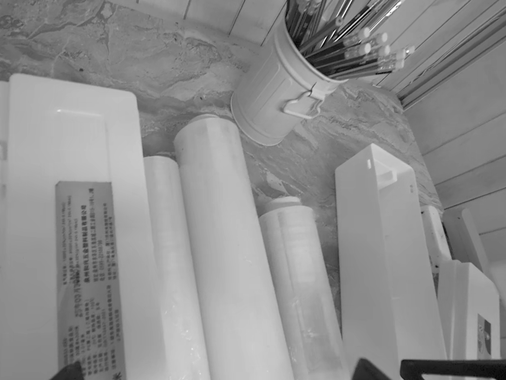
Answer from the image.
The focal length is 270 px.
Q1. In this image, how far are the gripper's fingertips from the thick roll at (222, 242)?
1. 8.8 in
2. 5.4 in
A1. 2. 5.4 in

